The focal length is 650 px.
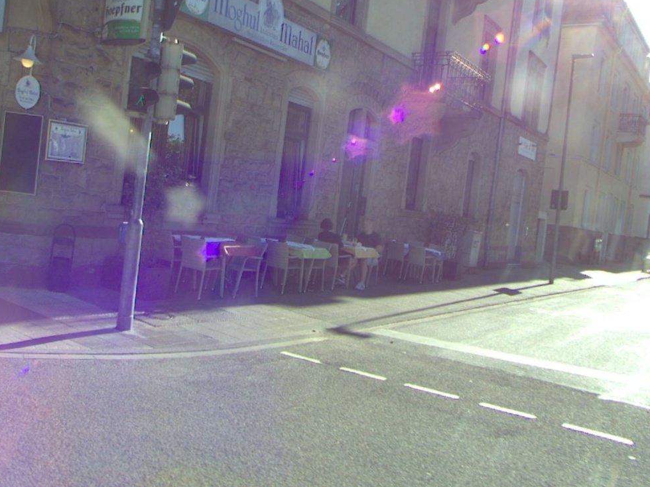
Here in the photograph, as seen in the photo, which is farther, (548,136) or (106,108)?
(548,136)

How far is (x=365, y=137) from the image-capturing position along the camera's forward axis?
1527 centimetres

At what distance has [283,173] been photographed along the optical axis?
1470cm

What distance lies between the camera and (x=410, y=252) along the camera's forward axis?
15.6m

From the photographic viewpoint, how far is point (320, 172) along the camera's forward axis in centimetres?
1334

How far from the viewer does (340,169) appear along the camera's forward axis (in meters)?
14.0

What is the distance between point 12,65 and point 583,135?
2979 centimetres

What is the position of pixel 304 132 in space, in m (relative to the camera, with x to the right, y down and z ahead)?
(-0.44, -2.19, 13.33)

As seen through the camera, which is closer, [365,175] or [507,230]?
[365,175]

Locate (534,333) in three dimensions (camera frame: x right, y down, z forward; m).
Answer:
(3.26, 1.36, 10.76)

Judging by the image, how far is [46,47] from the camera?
775cm

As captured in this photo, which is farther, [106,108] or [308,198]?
[308,198]

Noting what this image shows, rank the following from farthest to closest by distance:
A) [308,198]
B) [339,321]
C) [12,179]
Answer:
[308,198] → [339,321] → [12,179]

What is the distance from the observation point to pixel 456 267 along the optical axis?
17289mm

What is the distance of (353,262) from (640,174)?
139 feet

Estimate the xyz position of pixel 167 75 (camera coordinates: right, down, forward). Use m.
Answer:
(-1.70, -1.74, 6.87)

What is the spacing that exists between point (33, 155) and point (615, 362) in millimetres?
7951

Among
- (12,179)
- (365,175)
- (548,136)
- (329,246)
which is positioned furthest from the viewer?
(548,136)

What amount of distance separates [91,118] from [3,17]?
160 centimetres

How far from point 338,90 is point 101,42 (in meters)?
6.20

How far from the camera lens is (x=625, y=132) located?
39.4 metres

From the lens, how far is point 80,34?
26.6 feet

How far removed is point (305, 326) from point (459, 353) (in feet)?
6.44
